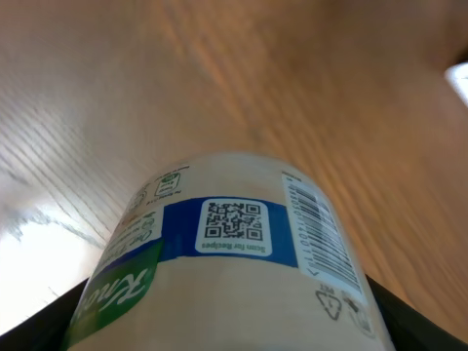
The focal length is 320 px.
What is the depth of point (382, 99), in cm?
32.4
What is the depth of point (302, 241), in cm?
6.8
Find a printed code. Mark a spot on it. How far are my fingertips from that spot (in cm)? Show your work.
Where the fingertips would meet: pixel (218, 287), depth ≈ 9.5 cm
Printed code: pixel (233, 227), depth ≈ 6.7 cm
Forward = object depth − fingertip depth = 6.7 − 9.5 = -2.8 cm
Right of the fingertips ≈ 0.3 cm
Down from the fingertips ≈ -2.3 cm
Straight-line distance = √(forward² + right² + down²) = √((-2.8)² + 0.3² + (-2.3)²) = 3.6 cm
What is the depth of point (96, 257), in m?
0.317
